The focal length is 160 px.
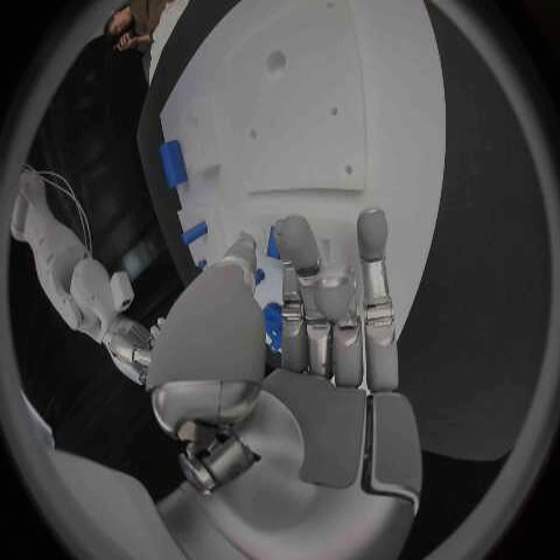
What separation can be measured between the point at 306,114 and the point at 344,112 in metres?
0.026

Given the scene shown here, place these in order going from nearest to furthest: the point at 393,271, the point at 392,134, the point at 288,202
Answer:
the point at 392,134 < the point at 393,271 < the point at 288,202

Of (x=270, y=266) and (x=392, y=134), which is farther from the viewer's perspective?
(x=270, y=266)

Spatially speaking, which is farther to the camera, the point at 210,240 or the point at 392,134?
the point at 210,240

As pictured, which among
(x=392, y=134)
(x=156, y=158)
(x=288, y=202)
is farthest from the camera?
(x=156, y=158)

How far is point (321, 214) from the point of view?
0.118m

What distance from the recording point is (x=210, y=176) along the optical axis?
0.586 ft

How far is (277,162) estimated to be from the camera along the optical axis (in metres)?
0.114

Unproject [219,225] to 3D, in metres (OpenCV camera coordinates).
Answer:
(-0.087, -0.061, 0.206)

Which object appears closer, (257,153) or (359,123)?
(359,123)

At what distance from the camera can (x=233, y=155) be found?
14.1cm

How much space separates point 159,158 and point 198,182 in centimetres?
21.0

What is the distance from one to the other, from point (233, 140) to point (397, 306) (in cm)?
19.1

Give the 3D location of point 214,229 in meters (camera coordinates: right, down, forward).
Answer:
(-0.097, -0.058, 0.209)

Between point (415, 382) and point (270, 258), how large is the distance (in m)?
0.204

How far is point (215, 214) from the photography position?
196 mm

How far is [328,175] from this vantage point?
9.7 cm

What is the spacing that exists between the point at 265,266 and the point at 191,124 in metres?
0.163

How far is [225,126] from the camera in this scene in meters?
0.127

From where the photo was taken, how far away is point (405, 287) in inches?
4.03

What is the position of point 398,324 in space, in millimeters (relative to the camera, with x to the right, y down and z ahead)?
(101, 31, 118)

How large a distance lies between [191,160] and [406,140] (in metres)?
0.202

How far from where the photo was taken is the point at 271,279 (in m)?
0.194
